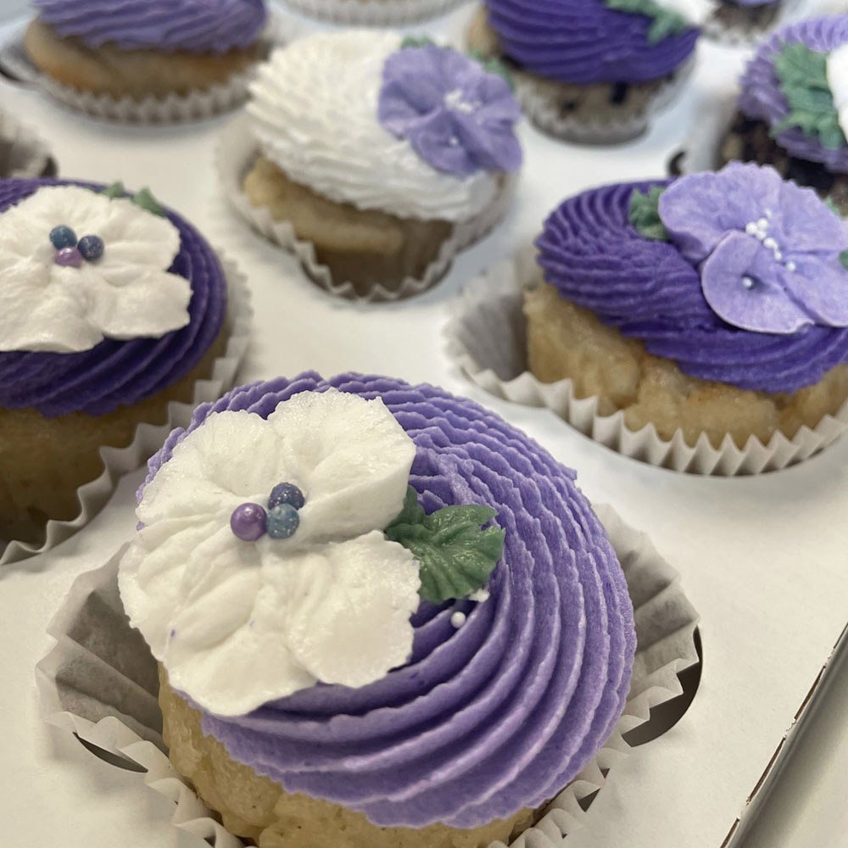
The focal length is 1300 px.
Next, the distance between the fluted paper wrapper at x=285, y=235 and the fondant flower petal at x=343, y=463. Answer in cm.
12.2 centimeters

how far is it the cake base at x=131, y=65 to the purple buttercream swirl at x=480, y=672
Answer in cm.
20.3 centimeters

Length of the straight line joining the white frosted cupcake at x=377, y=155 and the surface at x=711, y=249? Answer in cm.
7.9 centimeters

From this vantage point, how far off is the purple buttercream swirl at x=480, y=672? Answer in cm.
19.3 centimeters

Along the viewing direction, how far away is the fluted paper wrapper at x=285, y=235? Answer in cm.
30.1 centimeters

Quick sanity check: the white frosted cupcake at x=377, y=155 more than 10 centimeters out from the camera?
yes

